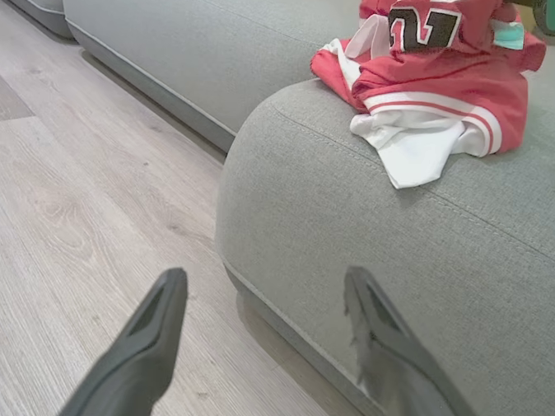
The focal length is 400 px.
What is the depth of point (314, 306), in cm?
44.0
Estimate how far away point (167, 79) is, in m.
1.004
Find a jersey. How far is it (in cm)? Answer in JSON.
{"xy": [445, 73], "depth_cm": 35.9}
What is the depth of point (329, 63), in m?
0.443
